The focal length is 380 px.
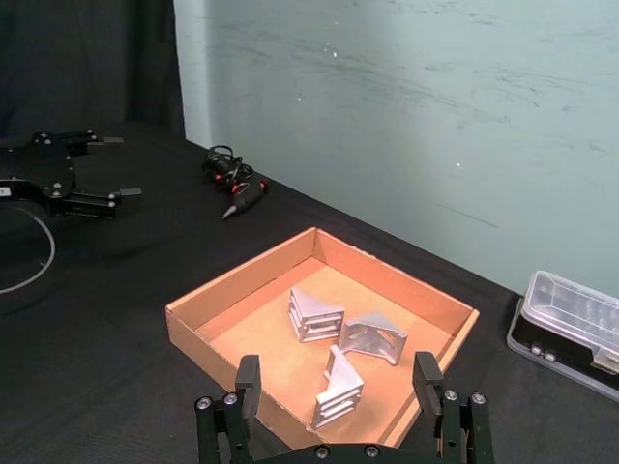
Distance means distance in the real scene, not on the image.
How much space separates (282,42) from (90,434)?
850mm

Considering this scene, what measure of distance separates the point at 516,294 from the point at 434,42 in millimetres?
463

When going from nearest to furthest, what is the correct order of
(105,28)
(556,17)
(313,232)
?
(313,232) < (556,17) < (105,28)

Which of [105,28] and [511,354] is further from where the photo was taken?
[105,28]

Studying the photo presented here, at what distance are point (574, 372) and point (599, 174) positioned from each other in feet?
1.246

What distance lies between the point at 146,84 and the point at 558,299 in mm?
903

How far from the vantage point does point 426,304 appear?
0.390m

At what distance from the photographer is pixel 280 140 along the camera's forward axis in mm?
980

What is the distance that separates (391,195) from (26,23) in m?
0.756

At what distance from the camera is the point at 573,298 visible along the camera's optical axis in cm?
37.5

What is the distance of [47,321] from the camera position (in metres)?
0.332

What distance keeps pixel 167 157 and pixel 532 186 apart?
632 millimetres

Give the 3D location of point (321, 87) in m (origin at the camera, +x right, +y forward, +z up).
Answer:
(0.028, 0.847, 0.325)

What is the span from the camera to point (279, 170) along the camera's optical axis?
1024 mm

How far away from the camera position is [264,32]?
89.6 cm

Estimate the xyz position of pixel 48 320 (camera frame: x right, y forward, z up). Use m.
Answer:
(-0.230, 0.333, -0.077)

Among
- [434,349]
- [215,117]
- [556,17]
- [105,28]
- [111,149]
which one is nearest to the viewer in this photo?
[434,349]

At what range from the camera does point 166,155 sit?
2.200 ft

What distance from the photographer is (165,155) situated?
2.198 ft

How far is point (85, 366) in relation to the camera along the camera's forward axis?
0.299 m

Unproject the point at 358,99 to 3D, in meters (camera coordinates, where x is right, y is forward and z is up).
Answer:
(0.104, 0.800, 0.282)

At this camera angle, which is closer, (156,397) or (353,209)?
(156,397)

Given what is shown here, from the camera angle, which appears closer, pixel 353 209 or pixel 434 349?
pixel 434 349
